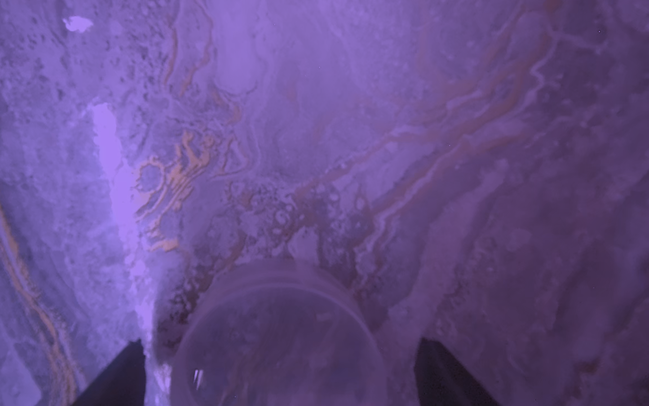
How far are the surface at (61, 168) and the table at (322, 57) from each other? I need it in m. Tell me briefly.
I get 0.074 metres.
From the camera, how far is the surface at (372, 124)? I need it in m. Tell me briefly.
The depth is 0.099 metres.
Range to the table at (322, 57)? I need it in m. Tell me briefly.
0.093 metres.
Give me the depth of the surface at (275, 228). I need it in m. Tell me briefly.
The surface at (275, 228) sits about 0.102 metres away.
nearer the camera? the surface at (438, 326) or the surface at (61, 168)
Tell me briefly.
The surface at (61, 168), by the look of it.
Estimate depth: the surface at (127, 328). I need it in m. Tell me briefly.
Approximately 0.103 metres.
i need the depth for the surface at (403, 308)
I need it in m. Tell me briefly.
Somewhere near 0.112 metres.
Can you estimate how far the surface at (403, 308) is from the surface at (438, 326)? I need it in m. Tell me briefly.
~0.011 metres
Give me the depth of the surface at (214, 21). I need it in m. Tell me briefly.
Depth: 0.087 metres.
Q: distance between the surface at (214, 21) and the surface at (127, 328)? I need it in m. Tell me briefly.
Approximately 0.082 metres.
